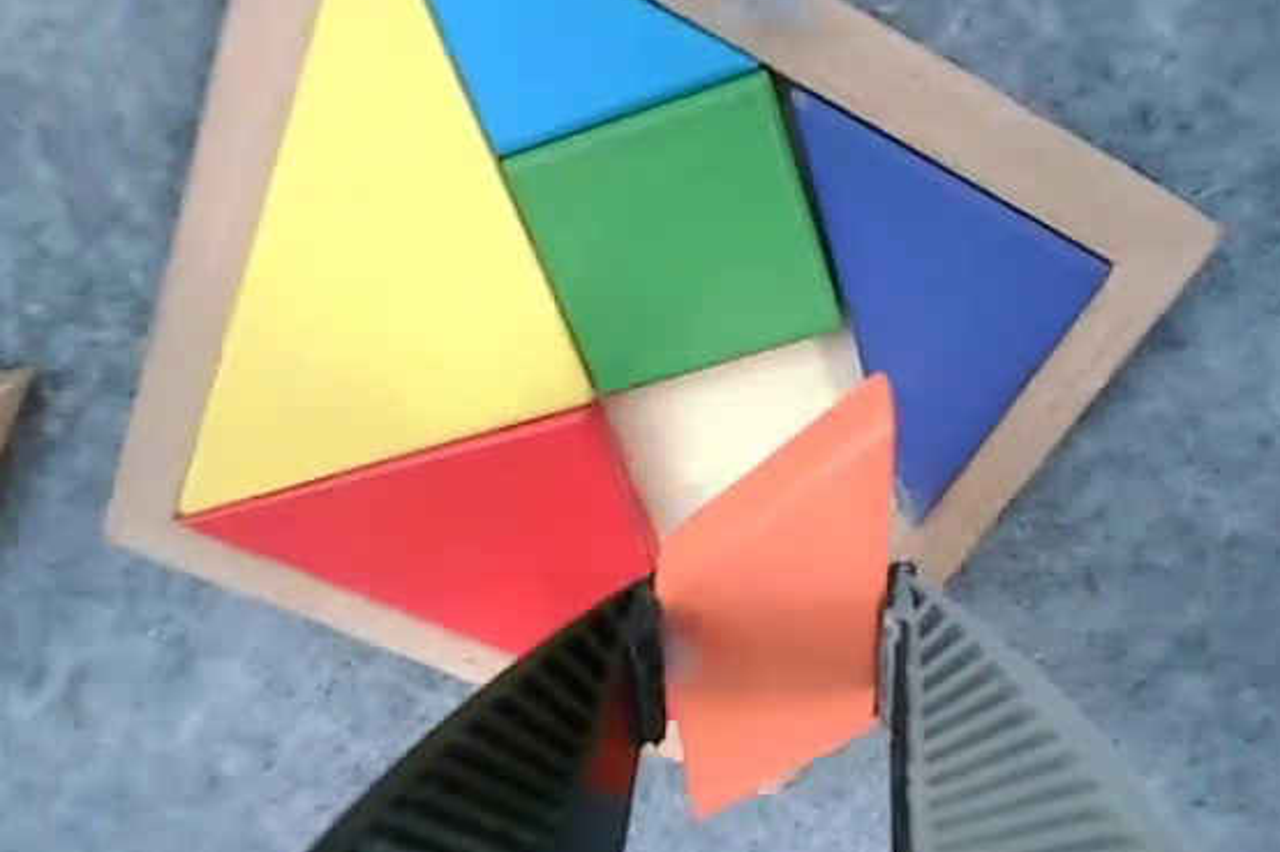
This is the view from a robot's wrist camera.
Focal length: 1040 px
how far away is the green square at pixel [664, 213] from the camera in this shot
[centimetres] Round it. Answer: 13 centimetres
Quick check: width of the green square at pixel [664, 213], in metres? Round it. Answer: 0.03 metres
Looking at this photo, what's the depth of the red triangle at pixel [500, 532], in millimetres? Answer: 159 millimetres
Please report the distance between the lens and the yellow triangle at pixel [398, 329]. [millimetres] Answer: 142 millimetres
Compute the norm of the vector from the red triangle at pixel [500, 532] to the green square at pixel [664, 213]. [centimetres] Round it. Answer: 6 centimetres
